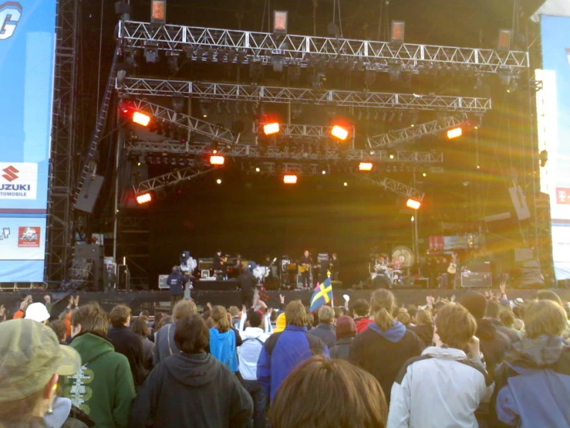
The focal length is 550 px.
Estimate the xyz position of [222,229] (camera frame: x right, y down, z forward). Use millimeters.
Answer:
(-2434, 616, 21281)

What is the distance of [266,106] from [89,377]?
1681 cm

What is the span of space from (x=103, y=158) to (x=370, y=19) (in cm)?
1004

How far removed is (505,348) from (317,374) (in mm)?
2778

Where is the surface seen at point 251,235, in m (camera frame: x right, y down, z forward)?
(-1.34, 0.84, 21.62)

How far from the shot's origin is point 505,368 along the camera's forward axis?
2689mm

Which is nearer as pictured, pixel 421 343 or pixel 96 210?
pixel 421 343

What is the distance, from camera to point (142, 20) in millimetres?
18328

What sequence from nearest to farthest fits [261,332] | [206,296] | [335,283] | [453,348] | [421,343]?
[453,348] → [421,343] → [261,332] → [206,296] → [335,283]

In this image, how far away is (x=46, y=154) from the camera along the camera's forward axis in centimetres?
1335

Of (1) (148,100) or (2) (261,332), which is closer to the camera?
(2) (261,332)

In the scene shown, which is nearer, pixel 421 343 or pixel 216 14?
pixel 421 343

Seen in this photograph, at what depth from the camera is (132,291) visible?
1347 cm

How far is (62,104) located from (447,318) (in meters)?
14.3

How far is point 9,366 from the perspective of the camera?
4.62 ft

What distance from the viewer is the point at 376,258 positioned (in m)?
19.7

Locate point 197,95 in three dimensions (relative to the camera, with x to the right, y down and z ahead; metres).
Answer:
(-2.52, -3.39, 15.66)

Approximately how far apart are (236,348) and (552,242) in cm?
1304

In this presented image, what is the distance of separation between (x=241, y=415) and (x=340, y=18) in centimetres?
1640

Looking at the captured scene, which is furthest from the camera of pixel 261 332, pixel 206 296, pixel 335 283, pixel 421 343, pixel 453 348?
pixel 335 283

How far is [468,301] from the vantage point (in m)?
3.65

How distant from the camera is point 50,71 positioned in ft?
44.8

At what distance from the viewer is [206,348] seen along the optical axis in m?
3.05
